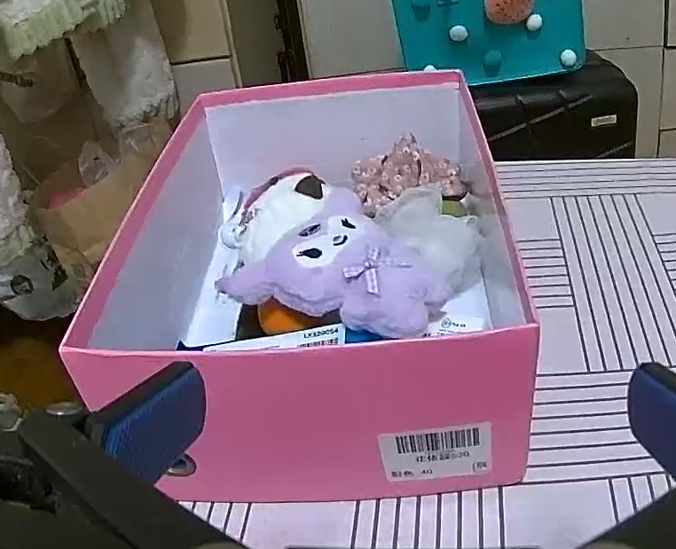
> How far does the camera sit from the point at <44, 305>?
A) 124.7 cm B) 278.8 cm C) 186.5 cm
A
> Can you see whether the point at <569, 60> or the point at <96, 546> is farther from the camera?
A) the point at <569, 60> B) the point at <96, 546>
A
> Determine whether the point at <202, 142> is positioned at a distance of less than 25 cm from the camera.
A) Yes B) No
B
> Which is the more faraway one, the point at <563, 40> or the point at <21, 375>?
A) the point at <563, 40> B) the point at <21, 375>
B
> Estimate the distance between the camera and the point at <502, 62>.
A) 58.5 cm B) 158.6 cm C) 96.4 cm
C
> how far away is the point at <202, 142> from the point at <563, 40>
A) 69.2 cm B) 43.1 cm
A
